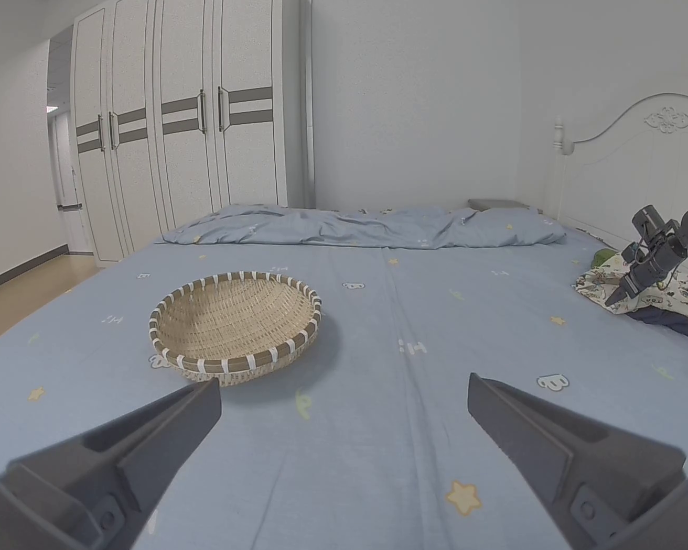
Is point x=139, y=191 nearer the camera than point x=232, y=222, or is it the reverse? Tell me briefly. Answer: Checking point x=139, y=191 against point x=232, y=222, the one with less depth is point x=232, y=222.
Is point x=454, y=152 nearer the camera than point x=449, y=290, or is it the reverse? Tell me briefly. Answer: Checking point x=454, y=152 against point x=449, y=290, the one with less depth is point x=449, y=290.
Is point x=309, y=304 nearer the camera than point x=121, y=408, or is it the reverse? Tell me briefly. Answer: Checking point x=309, y=304 against point x=121, y=408, the one with less depth is point x=121, y=408.
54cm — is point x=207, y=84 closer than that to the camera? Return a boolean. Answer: false
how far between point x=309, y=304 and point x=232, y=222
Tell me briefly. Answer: Measured in 3D, the distance from point x=309, y=304 to point x=232, y=222 is 71.8cm.
